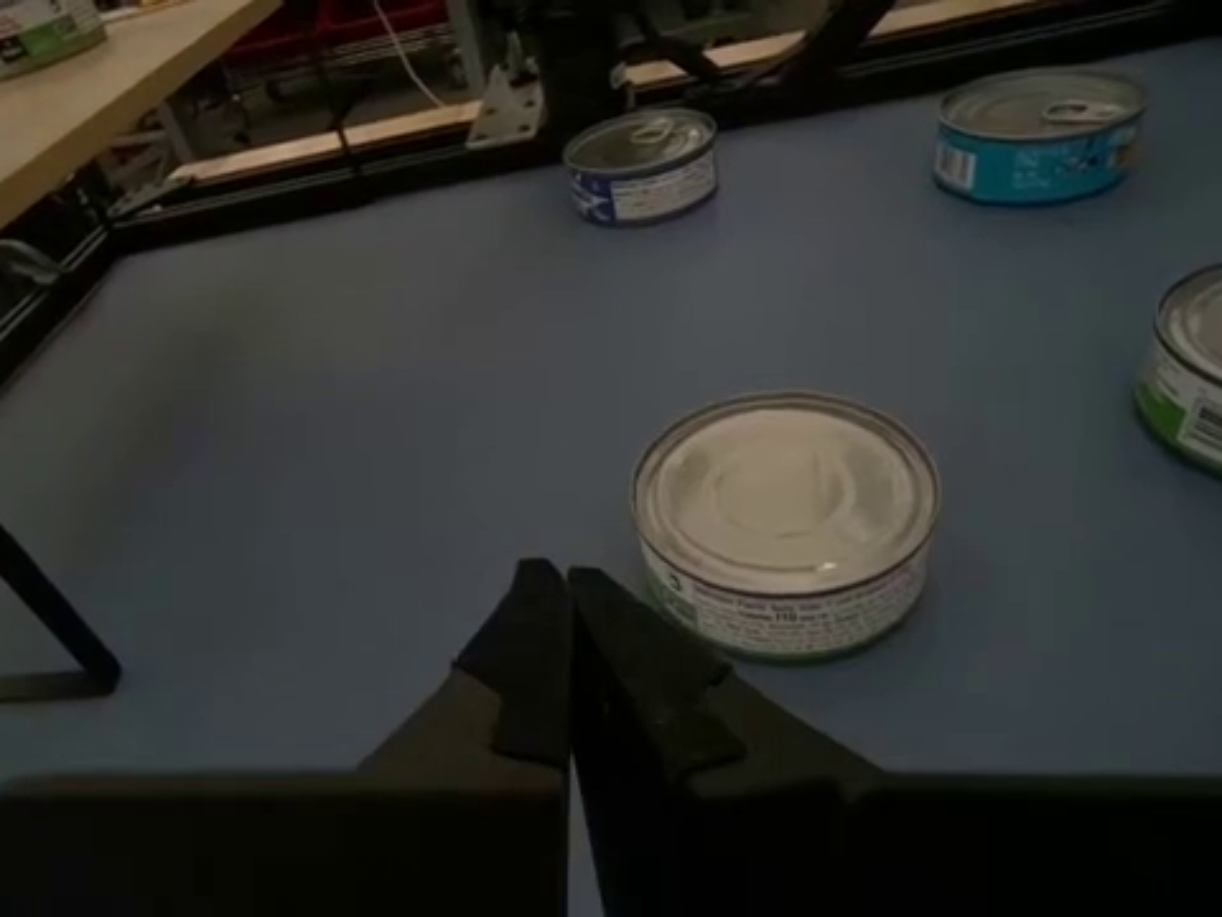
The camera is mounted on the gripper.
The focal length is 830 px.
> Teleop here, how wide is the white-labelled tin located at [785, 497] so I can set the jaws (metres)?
0.078 metres
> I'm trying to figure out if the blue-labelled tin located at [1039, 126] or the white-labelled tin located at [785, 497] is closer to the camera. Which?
the white-labelled tin
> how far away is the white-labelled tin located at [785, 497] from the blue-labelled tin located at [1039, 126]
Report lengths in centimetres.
26.6 centimetres
